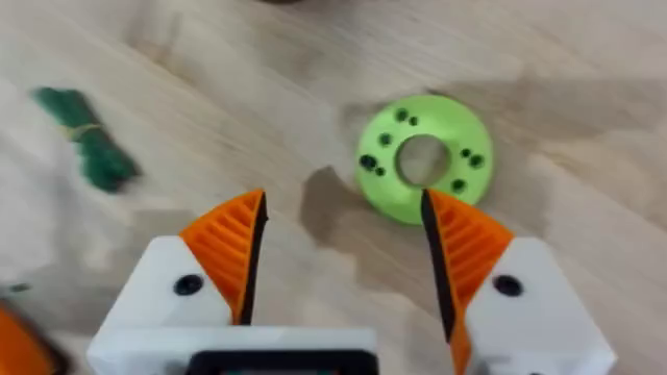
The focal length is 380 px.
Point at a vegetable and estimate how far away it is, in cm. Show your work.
Position in the image: (90, 151)
Edges: (47, 88), (122, 186)
Span in the image = sqrt((122 - 47)**2 + (186 - 88)**2) = 123 px
Real span ~ 9.8 cm
Distance = focal length * real span / span in the image = 380 * 9.8 / 123 = 30.3 cm
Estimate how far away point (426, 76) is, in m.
0.27
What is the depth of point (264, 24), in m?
0.29
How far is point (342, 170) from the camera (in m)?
0.29
